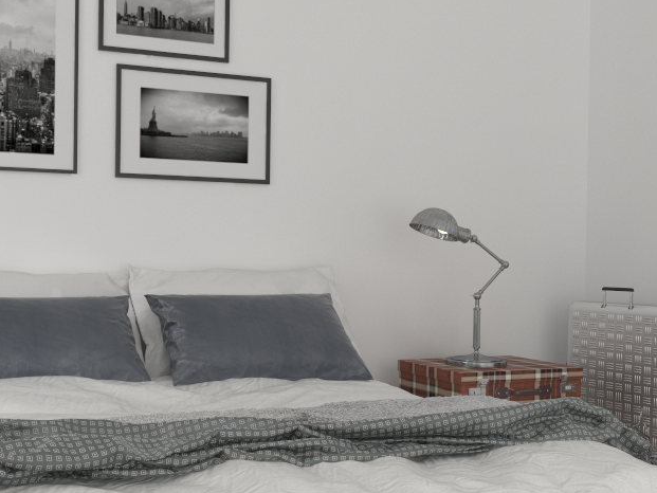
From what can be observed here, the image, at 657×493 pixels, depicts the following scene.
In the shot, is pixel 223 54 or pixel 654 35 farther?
pixel 654 35

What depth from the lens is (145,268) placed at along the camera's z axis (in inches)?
156

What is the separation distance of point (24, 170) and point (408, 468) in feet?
7.49

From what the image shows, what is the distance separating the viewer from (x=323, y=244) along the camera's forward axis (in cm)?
445

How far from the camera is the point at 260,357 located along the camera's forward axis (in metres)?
3.55

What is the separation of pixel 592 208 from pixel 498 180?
60cm

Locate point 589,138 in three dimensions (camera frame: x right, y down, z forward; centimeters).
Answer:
(140, -58, 516)

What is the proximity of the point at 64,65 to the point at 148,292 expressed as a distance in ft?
3.35

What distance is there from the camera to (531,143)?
16.4ft

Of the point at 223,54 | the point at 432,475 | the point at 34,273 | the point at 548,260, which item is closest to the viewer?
the point at 432,475

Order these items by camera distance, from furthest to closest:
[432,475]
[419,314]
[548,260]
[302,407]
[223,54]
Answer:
1. [548,260]
2. [419,314]
3. [223,54]
4. [302,407]
5. [432,475]

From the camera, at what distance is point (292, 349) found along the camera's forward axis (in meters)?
3.62

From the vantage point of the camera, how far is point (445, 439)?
2.52 metres

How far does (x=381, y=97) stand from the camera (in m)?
4.59

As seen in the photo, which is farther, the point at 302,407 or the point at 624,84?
the point at 624,84

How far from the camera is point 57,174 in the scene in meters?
3.88

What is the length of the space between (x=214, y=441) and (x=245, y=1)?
256cm

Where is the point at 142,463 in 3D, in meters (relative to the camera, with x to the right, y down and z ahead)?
(-0.44, 0.51, 2.17)

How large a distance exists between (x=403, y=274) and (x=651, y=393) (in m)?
1.26

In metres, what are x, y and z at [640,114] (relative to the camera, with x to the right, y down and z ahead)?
(1.57, -0.66, 4.85)

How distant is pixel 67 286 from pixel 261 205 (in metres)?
1.04

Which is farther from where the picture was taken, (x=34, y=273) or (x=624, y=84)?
(x=624, y=84)

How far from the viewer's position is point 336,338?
12.3 feet
